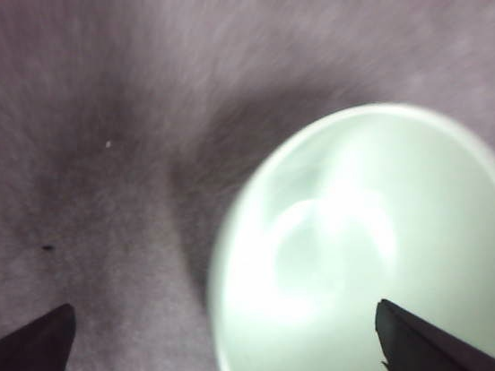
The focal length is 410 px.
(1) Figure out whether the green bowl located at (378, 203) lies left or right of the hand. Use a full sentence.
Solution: Horizontally, the green bowl is offset from the gripper to the right.
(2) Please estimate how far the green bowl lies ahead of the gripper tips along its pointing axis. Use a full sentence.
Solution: The gripper's remaining advance to be level with the green bowl is 3.2 inches.
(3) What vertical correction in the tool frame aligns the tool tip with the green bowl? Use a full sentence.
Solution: On the wrist cam picture, the green bowl is away from where the fingers aim, vertically, by 0.3 inches up.
